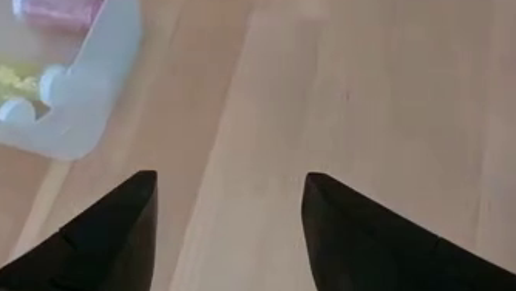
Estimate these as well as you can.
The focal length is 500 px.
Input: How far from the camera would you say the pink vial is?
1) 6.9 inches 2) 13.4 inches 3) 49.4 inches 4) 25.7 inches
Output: 2) 13.4 inches
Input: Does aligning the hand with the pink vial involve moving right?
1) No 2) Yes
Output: 1) No
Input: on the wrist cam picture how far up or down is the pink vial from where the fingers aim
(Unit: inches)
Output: 0.2 inches up
